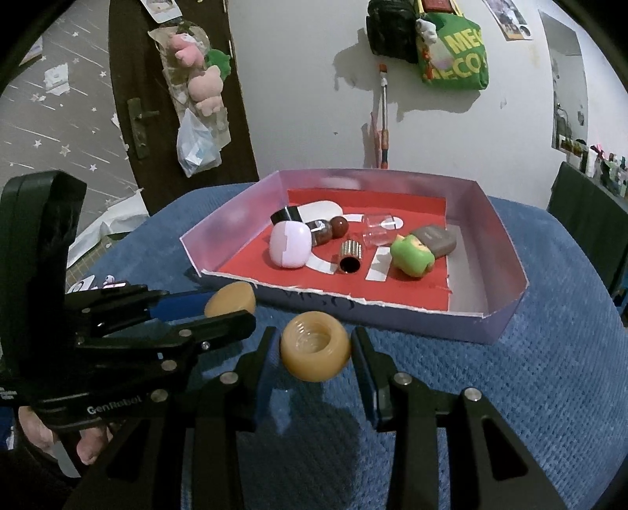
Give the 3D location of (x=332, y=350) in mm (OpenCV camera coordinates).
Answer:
(8, 35, 104)

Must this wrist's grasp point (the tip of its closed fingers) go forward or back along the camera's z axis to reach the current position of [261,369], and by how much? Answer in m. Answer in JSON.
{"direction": "back", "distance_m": 0.047}

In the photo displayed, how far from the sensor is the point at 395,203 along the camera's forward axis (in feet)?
1.09

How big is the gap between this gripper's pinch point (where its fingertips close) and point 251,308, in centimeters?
4.6

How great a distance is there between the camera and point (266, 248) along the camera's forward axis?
311 mm

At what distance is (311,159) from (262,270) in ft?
3.87

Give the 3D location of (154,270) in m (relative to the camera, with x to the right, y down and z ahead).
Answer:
(-0.251, -0.003, 0.318)

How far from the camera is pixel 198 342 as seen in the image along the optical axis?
0.349 feet

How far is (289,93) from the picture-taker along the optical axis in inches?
40.47

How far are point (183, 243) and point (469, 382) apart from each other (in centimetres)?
29.5

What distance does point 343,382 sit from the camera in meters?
0.16

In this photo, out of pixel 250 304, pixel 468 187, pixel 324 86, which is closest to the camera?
pixel 250 304

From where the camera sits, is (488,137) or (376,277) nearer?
(376,277)

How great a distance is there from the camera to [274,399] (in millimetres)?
156

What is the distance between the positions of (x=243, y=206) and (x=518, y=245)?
39.8 centimetres

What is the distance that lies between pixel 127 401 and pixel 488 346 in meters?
0.24

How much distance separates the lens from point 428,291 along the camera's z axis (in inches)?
8.24

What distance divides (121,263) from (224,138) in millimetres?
987

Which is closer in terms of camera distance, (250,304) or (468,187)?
(250,304)

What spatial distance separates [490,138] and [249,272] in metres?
1.27

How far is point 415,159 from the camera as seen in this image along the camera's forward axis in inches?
41.66

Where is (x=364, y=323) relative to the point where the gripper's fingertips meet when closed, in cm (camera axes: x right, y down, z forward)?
(4.0, 0.6, 6.5)

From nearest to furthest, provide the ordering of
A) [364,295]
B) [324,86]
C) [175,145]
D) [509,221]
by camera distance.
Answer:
[364,295], [509,221], [175,145], [324,86]

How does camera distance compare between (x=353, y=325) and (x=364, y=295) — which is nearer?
(x=353, y=325)

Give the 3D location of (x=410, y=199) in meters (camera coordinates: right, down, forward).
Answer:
(0.139, -0.106, 0.318)

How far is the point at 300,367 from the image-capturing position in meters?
0.10

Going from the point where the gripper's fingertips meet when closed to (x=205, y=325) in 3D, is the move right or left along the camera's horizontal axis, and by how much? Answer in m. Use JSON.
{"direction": "left", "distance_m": 0.057}
